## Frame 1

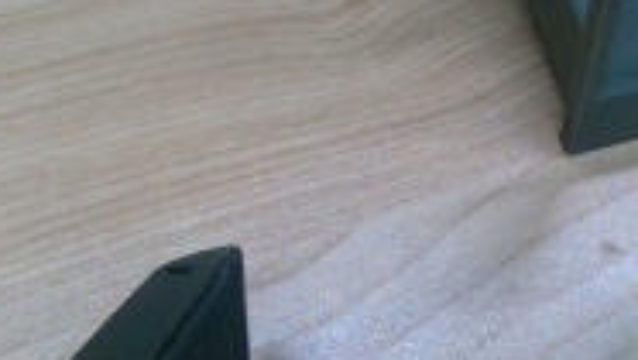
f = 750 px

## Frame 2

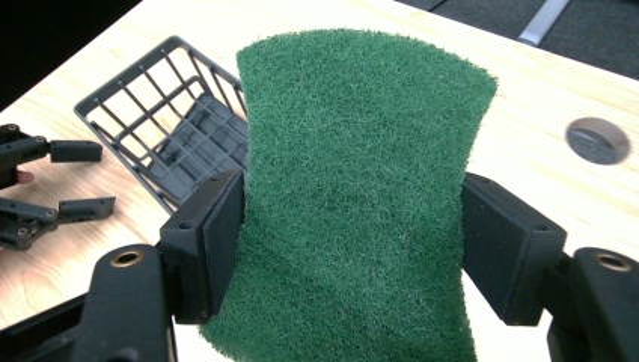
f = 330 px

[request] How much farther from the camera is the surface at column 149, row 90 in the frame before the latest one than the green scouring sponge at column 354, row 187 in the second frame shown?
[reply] 5 centimetres.
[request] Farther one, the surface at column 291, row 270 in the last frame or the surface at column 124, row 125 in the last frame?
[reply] The surface at column 124, row 125 in the last frame.
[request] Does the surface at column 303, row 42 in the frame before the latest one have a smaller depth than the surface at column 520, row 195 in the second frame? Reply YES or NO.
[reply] YES.
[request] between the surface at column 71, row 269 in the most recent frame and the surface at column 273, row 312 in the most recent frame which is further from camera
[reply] The surface at column 71, row 269 in the most recent frame.
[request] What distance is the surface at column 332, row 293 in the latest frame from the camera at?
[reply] 9 centimetres.
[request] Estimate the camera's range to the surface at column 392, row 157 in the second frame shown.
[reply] 9 centimetres.
